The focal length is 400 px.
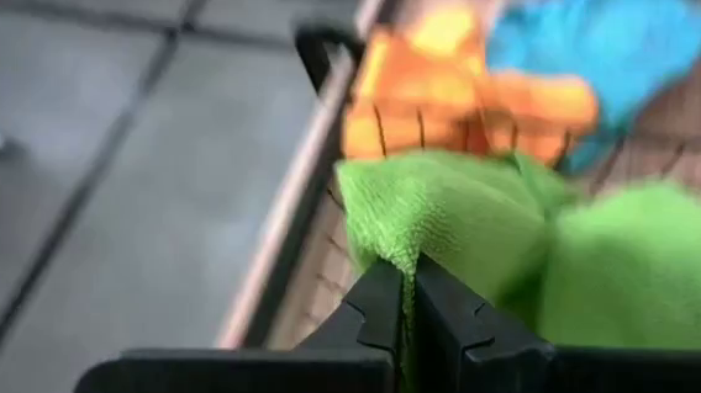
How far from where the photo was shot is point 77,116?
5.839 ft

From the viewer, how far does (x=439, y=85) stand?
31.4 centimetres

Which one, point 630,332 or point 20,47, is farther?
point 20,47

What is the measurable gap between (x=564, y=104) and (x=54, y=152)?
6.580 feet

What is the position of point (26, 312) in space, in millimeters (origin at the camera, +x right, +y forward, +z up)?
(-1153, 1459, -414)

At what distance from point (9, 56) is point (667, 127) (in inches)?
105.58

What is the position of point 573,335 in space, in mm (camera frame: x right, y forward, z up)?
(99, 171, -62)

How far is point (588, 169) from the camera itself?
329mm

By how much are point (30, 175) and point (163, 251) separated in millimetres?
794

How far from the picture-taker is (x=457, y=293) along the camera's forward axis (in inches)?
3.05

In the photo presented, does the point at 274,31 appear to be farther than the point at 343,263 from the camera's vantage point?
Yes

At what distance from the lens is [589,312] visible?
0.550 feet

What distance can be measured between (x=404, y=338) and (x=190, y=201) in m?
1.499

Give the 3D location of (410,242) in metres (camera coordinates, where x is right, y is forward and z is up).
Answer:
(0.016, 0.105, -0.012)

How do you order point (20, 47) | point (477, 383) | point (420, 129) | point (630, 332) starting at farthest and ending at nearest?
point (20, 47) → point (420, 129) → point (630, 332) → point (477, 383)

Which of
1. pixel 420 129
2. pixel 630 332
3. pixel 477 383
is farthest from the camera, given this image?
pixel 420 129

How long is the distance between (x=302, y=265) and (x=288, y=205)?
0.183 ft

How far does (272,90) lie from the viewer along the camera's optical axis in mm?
1569

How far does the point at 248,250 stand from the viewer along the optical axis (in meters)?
1.333

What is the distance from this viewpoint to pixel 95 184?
160.8 cm

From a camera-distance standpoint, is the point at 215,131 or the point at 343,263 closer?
the point at 343,263

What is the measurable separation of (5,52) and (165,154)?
1.250m

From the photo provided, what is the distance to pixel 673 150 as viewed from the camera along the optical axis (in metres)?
0.319
